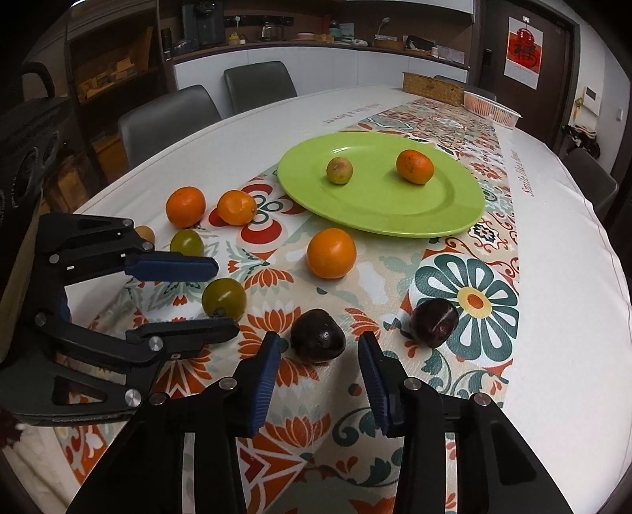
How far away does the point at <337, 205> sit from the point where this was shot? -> Approx. 19.2 cm.
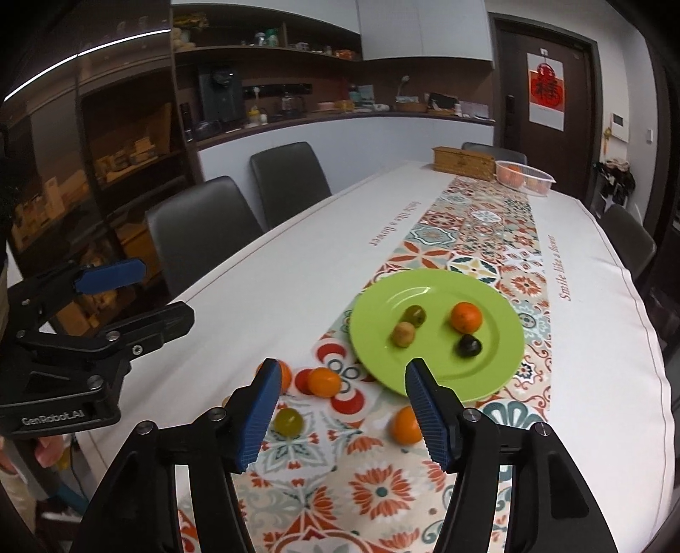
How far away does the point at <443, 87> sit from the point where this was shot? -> Approx. 152.8 cm.
